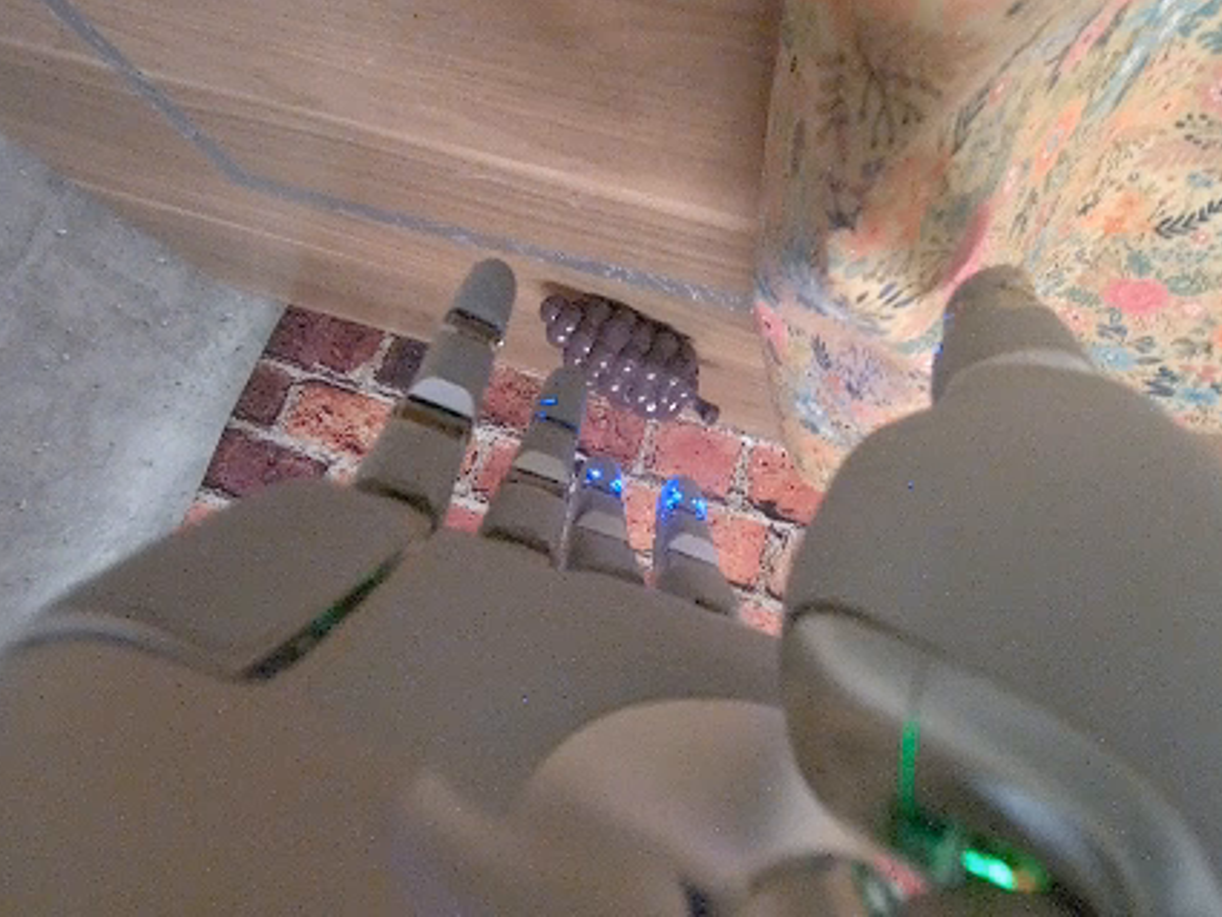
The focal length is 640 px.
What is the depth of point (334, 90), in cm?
30.5
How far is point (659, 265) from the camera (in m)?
0.369
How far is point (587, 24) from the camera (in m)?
0.226
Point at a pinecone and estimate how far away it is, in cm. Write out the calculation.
Position in the image: (631, 355)
Opposite edges: (543, 316), (697, 393)
Apparent size = sqrt((697 - 543)**2 + (393 - 316)**2) = 172 px
Physical size ~ 11.5 cm
Distance = focal length * physical size / apparent size = 640 * 11.5 / 172 = 42.8 cm
